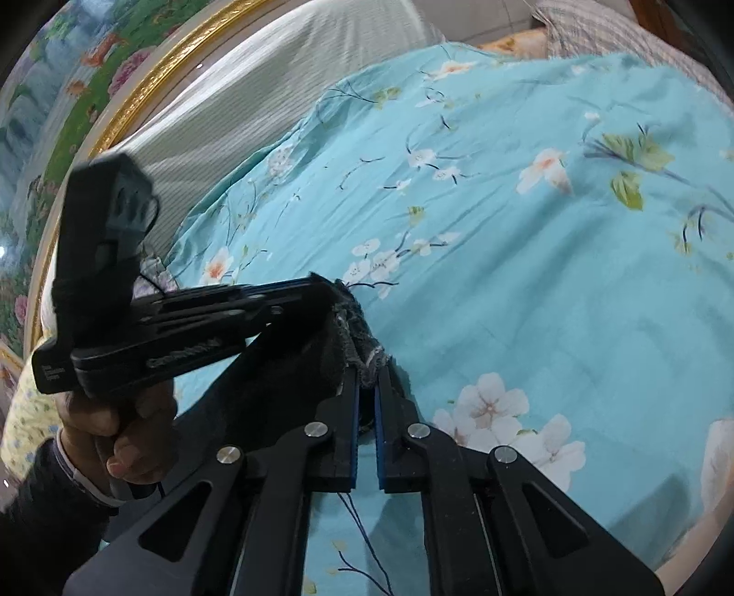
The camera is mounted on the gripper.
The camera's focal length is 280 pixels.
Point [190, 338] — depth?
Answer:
0.094 meters
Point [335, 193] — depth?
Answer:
0.318 meters
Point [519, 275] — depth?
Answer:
0.132 meters
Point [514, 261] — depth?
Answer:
0.138 meters
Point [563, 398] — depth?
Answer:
0.091 meters
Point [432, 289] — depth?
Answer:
0.164 meters
